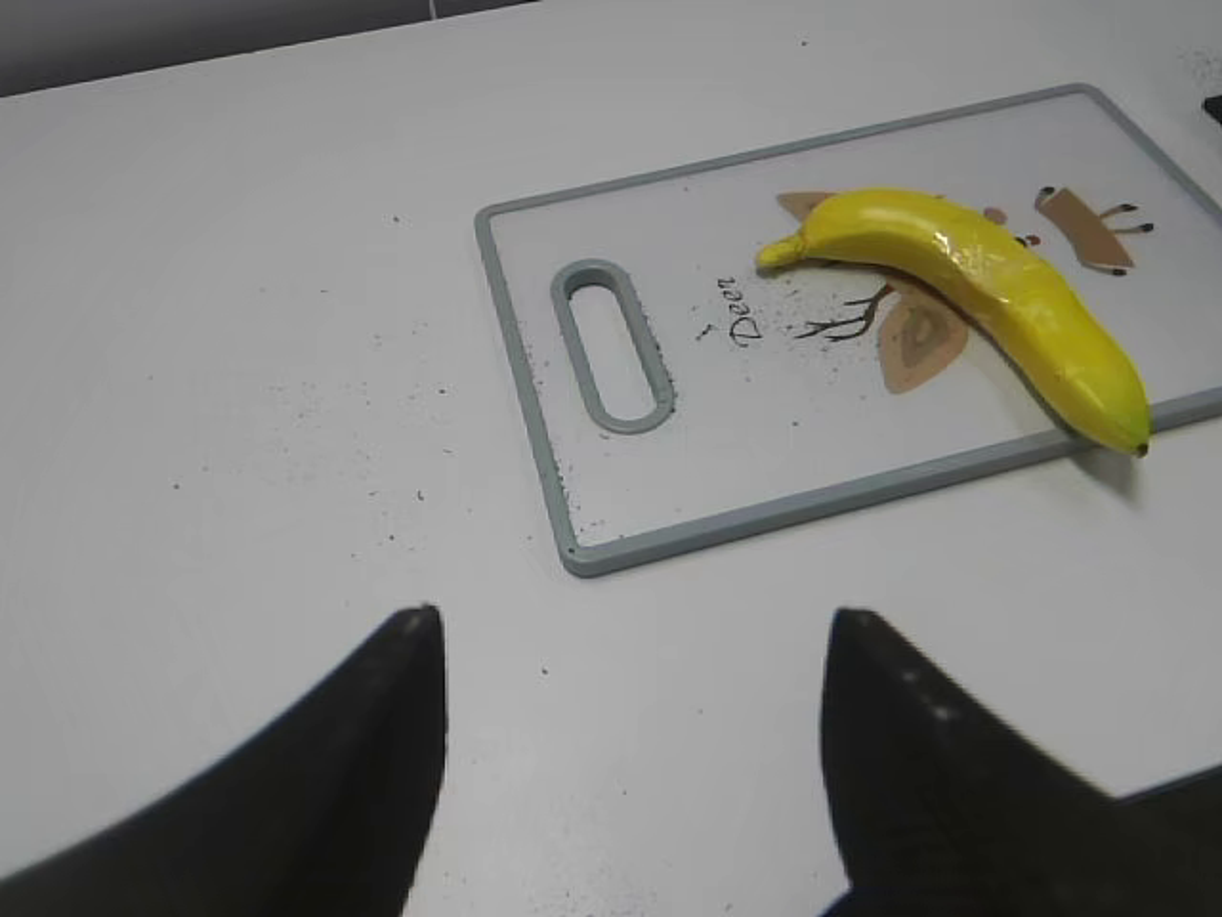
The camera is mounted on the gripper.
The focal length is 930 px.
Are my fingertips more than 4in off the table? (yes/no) yes
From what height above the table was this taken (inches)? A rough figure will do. approximately 13in
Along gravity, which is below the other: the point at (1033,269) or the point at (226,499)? the point at (226,499)
